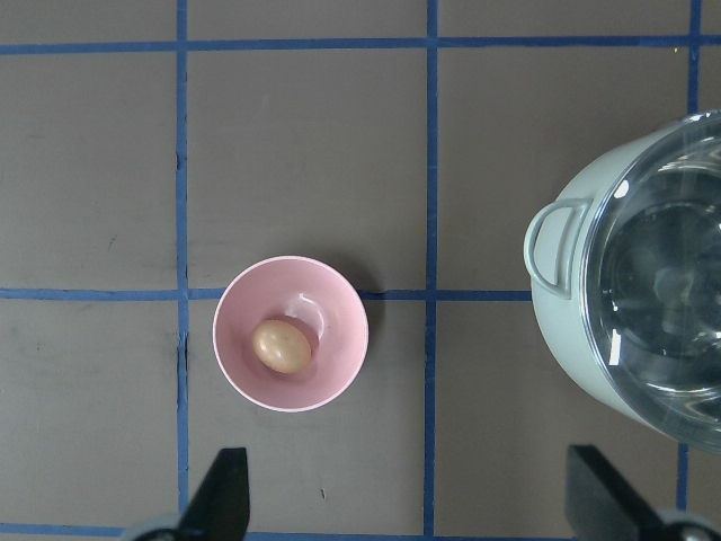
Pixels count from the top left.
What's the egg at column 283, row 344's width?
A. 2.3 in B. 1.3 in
A. 2.3 in
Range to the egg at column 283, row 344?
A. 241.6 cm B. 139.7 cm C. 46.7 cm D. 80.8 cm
C. 46.7 cm
